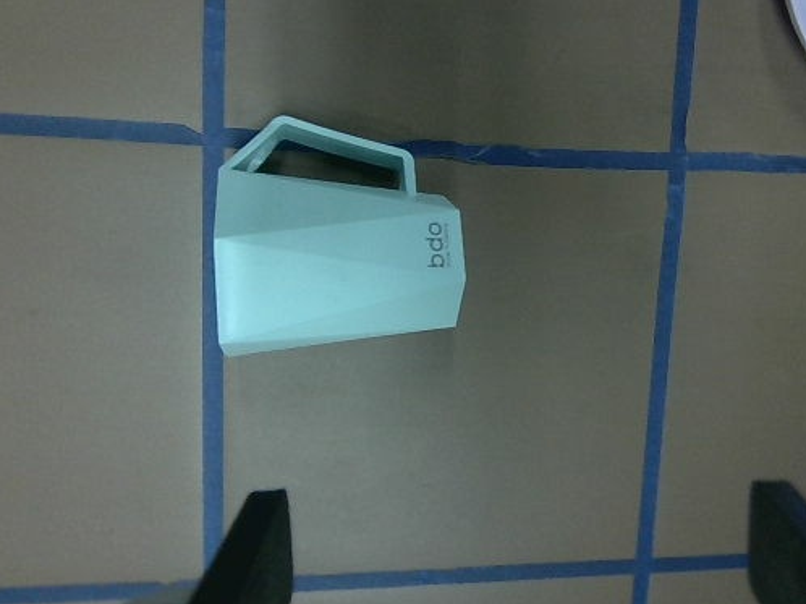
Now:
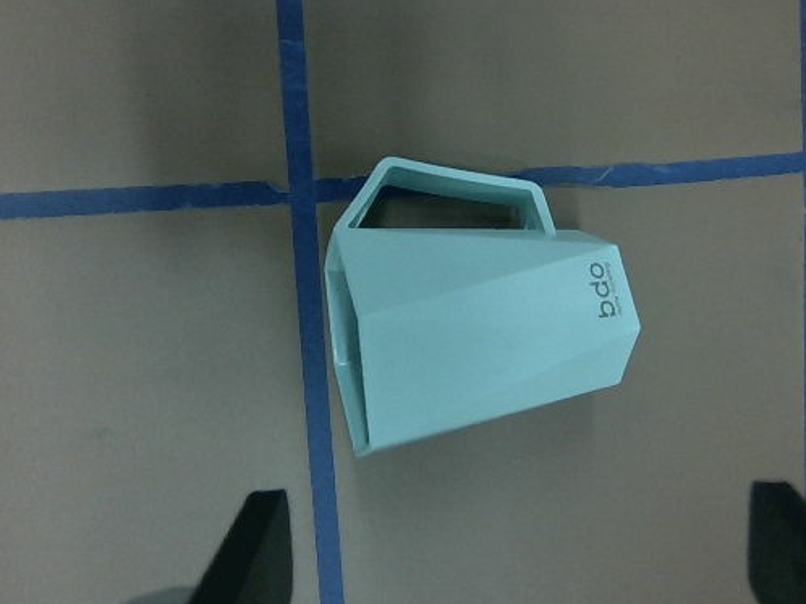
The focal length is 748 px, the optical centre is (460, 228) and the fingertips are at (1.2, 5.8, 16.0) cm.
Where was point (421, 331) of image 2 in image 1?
[267, 256]
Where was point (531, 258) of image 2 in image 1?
[378, 211]
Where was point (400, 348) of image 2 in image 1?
[247, 268]
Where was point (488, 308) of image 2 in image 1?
[329, 246]
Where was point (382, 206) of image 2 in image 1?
[281, 156]
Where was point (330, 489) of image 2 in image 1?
[219, 385]
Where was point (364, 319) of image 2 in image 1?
[218, 240]
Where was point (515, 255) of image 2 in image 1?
[365, 207]
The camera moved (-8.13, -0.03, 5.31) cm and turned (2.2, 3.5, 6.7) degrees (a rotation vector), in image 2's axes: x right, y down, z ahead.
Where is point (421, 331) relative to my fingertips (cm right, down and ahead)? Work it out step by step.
Match in image 1: (267, 256)
Lens distortion: small
Without the rotation = (267, 256) rotated by (-2.2, -3.5, -6.7) degrees = (223, 311)
Shift in x = 223 - 421 = -198 px
Pixels from centre = 223 - 460 = -237 px
Depth = (focal length * move right - pixels from centre * move ahead) / shift = (748 * (-8.13) - (-237) * 5.31) / (-198) = (-6081.24 - (-1258.47)) / (-198) = -4822.77 / (-198) = 24.4 cm
Right of the camera = (x - centre x) * depth / focal length = (421 - 460) * 24.4 / 748 = -1.3 cm
Down from the camera = (y - centre y) * depth / focal length = (331 - 228) * 24.4 / 748 = 3.4 cm
From the fingertips = (right, down, depth) - fingertips = (-1.3, 3.4, 24.4) - (1.2, 5.8, 16.0) = (-2.5, -2.4, 8.4) cm
Between the fingers? no
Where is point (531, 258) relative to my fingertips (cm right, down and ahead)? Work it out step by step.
Match in image 1: (378, 211)
Lens distortion: small
Without the rotation = (378, 211) rotated by (-2.2, -3.5, -6.7) degrees = (332, 252)
Shift in x = 332 - 531 = -199 px
Pixels from centre = 332 - 460 = -128 px
Depth = (focal length * move right - pixels from centre * move ahead) / shift = (748 * (-8.13) - (-128) * 5.31) / (-199) = (-6081.24 - (-679.68)) / (-199) = -5401.56 / (-199) = 27.1 cm
Right of the camera = (x - centre x) * depth / focal length = (531 - 460) * 27.1 / 748 = 2.6 cm
Down from the camera = (y - centre y) * depth / focal length = (258 - 228) * 27.1 / 748 = 1.1 cm
From the fingertips = (right, down, depth) - fingertips = (2.6, 1.1, 27.1) - (1.2, 5.8, 16.0) = (1.4, -4.7, 11.1) cm
Between the fingers? no
